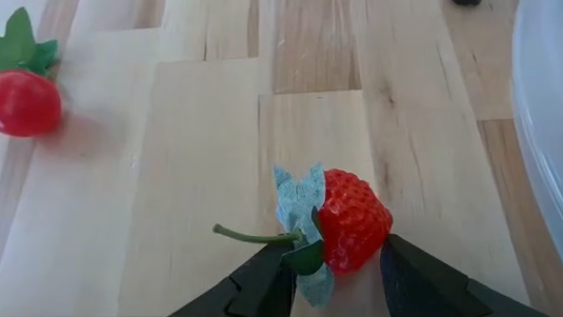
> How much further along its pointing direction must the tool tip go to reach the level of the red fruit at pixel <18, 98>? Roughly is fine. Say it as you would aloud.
three centimetres
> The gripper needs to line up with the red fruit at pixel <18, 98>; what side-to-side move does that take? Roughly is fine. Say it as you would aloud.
left: twelve centimetres
